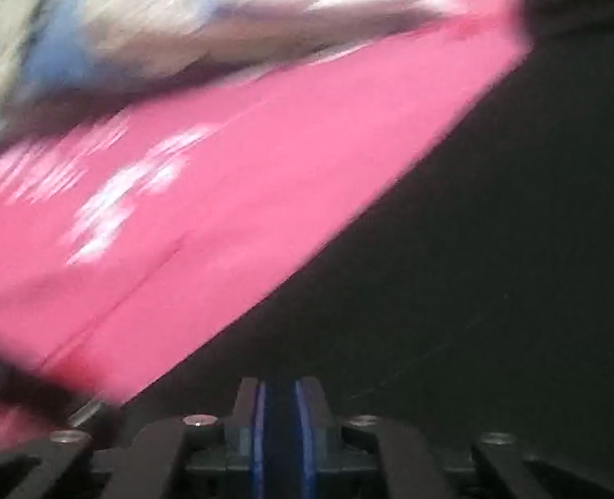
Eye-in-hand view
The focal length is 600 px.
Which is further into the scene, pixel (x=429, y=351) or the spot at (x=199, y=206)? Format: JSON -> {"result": "spot at (x=199, y=206)"}
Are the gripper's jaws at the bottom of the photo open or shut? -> Open
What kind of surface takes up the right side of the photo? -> A plain dark surface
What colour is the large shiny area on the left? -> Bright pink
